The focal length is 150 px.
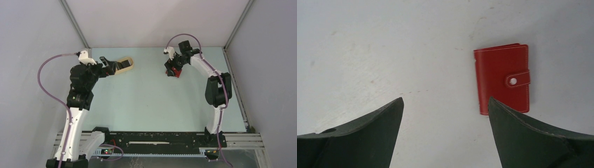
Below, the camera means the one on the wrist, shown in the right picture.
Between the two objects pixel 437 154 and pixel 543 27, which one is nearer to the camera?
pixel 543 27

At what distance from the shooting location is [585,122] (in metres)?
0.248

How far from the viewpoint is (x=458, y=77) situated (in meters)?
0.253

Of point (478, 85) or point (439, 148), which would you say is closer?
point (478, 85)

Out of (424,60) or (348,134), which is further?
(424,60)

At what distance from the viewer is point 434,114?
0.882 ft

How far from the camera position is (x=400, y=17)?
0.799 ft

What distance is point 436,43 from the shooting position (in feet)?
0.807

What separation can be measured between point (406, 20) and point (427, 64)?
0.256 feet

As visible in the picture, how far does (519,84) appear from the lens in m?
0.225

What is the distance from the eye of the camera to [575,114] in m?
0.247

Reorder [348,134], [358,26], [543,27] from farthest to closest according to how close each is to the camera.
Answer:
[358,26]
[543,27]
[348,134]

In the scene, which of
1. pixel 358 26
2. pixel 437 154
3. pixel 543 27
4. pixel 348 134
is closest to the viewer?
pixel 348 134

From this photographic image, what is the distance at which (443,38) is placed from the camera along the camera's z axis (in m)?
0.244

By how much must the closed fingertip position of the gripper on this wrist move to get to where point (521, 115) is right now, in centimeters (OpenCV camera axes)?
(5.0, 0.4, -5.1)

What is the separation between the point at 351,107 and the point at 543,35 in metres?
0.352

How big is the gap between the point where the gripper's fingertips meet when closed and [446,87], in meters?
0.109

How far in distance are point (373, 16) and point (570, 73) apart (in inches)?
13.03

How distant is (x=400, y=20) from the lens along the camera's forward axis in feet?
0.802

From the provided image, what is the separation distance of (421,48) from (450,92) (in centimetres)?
8.7

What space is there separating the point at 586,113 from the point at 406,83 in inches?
11.96

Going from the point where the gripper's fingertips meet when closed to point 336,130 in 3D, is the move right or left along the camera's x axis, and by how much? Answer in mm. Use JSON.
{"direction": "left", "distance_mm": 51}

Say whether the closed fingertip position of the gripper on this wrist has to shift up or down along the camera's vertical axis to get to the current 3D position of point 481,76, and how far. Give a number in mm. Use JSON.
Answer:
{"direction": "up", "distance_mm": 28}

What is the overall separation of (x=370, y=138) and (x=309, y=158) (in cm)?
3.3

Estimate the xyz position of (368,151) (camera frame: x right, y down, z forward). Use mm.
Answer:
(-43, 37, 82)

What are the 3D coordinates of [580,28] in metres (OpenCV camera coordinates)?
(0.200, -0.084, 0.224)

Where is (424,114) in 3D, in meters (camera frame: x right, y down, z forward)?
(-0.041, 0.055, 0.271)
